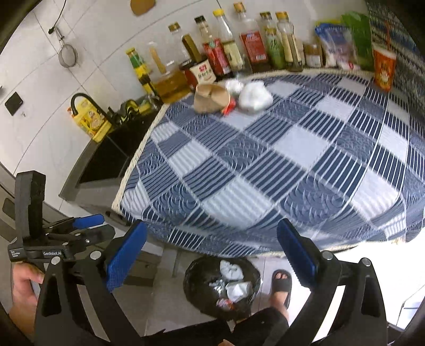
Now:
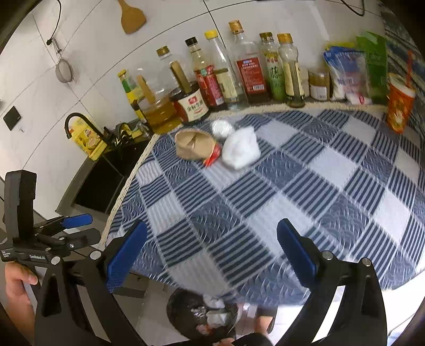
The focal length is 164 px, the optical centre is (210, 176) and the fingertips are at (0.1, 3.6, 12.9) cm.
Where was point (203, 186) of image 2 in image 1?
[224, 130]
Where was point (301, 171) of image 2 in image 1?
[309, 111]
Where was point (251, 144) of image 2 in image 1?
[264, 91]
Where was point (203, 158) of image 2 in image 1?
[222, 107]
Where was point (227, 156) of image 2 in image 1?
[245, 102]
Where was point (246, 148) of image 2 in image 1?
[262, 92]
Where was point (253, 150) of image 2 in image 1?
[267, 95]
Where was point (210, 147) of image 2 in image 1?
[227, 98]
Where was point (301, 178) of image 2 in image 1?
[310, 115]
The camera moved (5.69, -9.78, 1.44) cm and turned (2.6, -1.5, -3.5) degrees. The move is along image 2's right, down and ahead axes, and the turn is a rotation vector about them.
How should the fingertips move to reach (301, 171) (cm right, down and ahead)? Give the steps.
Same point in image 1: (309, 111)
Lens distortion: too large to triangulate
Depth by eye ≈ 25.1 cm
Right of the camera ≈ 15.6 cm
Down from the camera ≈ -0.9 cm
Offset = (right, down, depth) − fingertips = (15.6, -0.9, 25.1) − (0.1, 3.6, 12.9) = (15.5, -4.5, 12.2) cm
Between the fingers? no
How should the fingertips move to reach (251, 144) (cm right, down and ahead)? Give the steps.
Same point in image 1: (264, 91)
Lens distortion: too large to triangulate
Depth by eye ≈ 27.5 cm
Right of the camera ≈ 7.1 cm
Down from the camera ≈ -5.6 cm
Offset = (right, down, depth) − fingertips = (7.1, -5.6, 27.5) − (0.1, 3.6, 12.9) = (7.0, -9.2, 14.6) cm
Between the fingers? no
